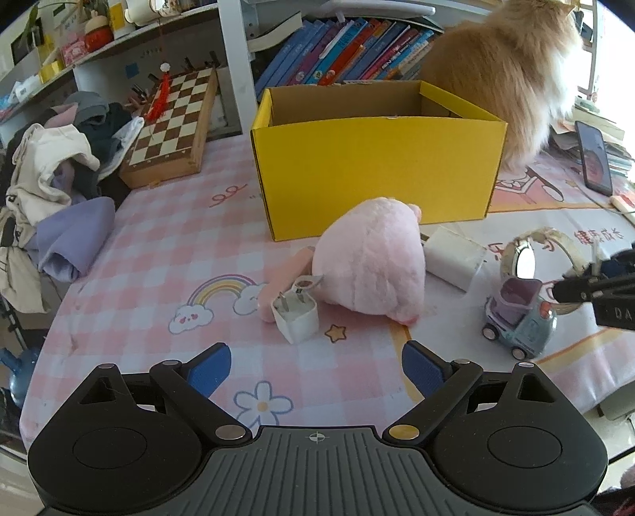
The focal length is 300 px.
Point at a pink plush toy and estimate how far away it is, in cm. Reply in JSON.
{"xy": [369, 260], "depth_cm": 17.2}
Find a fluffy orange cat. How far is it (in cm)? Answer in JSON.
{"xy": [510, 63], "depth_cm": 28.7}
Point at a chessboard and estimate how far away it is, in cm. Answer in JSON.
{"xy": [166, 151], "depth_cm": 39.9}
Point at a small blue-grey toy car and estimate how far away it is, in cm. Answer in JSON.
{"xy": [521, 319], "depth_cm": 16.6}
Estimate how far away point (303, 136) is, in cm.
21.4
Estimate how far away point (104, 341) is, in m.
0.22
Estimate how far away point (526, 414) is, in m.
0.06
